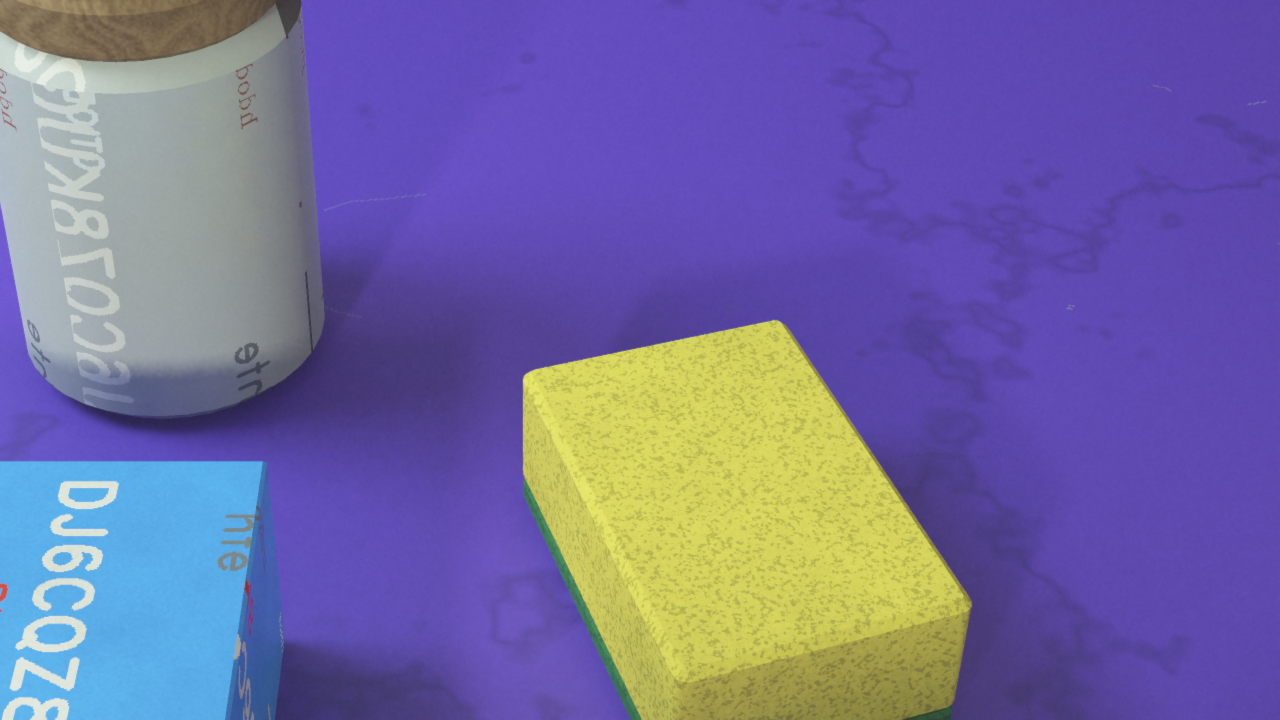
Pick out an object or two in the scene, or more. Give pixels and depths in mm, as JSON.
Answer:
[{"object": "sponge", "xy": [737, 537], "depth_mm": 465}]

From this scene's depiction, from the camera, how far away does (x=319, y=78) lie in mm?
676

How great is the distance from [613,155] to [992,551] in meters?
0.19

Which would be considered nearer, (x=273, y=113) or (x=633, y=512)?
(x=633, y=512)

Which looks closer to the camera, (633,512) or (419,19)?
(633,512)

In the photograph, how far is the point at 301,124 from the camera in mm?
523

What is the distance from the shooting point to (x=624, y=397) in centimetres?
50.0

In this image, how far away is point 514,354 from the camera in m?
0.57

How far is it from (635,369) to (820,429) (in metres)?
0.05

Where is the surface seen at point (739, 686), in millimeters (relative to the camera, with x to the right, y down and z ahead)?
(20, 66, 441)

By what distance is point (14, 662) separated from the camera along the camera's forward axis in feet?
1.34

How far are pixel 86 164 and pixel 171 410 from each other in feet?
0.24

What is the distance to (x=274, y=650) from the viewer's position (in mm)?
471

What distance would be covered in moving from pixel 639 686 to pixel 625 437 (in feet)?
0.19

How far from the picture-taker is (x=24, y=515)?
1.446ft

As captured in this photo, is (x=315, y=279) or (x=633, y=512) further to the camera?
(x=315, y=279)

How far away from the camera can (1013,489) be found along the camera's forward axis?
53.8 cm

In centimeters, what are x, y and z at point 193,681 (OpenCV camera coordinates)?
(-8.4, 6.0, 40.7)
